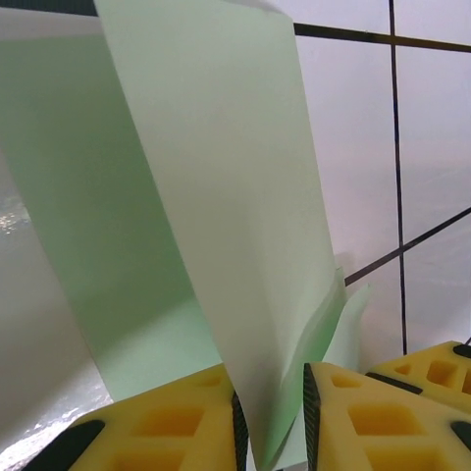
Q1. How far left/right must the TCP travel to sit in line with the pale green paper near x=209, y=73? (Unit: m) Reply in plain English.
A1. It comes to 0.018 m to the left.

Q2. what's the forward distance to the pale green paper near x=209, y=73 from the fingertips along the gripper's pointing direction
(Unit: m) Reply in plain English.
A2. 0.039 m ahead.

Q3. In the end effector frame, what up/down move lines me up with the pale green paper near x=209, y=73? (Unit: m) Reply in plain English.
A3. 0.066 m up relative to the gripper axis.

